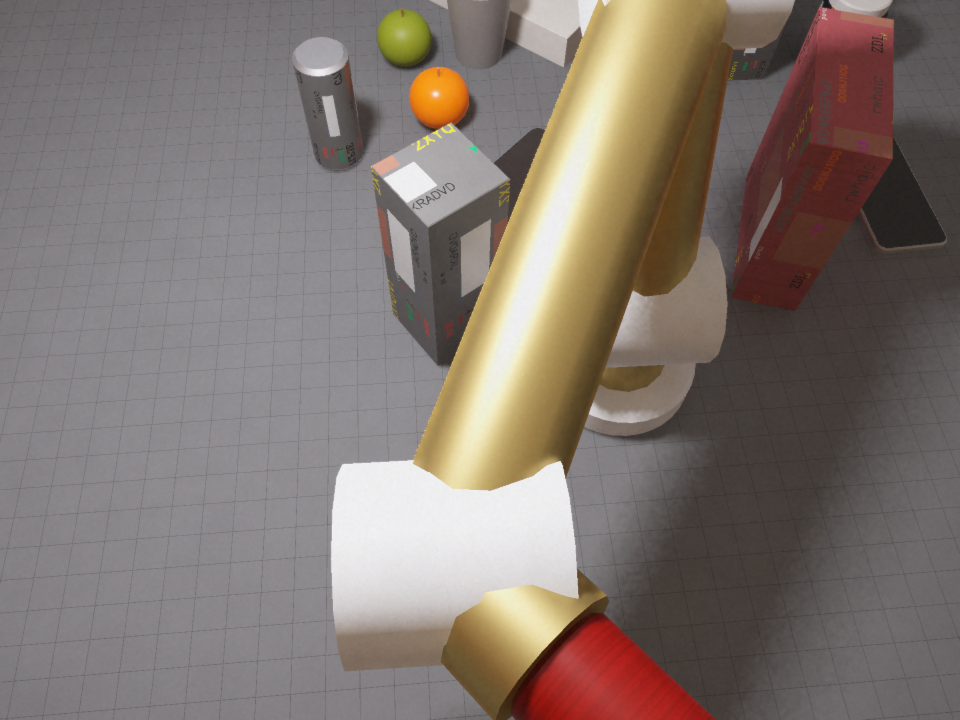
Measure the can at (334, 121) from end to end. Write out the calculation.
Physical size ≈ 13.5 cm
Edges: (316, 38), (344, 168)
Apparent size = √((344 - 316)² + (168 - 38)²) = 133 px
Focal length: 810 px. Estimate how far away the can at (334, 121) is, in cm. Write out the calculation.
Depth = focal length · physical size / apparent size = 810 · 13.5 / 133 = 82.2 cm
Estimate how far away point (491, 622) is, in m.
0.359
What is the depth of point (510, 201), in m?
0.838
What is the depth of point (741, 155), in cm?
88.5
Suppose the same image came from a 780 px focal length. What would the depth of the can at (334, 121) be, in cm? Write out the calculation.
Depth = focal length · physical size / apparent size = 780 · 13.5 / 133 = 79.2 cm
